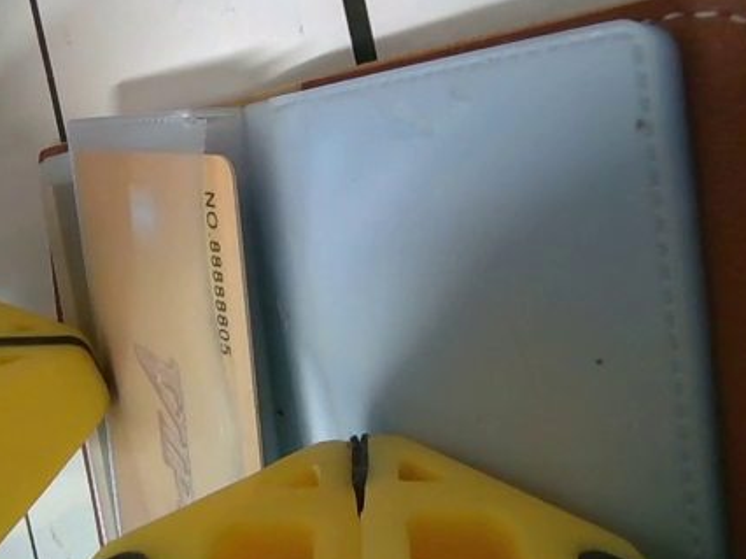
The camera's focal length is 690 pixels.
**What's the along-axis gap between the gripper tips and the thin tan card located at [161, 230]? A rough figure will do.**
3 centimetres forward.

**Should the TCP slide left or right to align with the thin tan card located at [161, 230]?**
Looks like left.

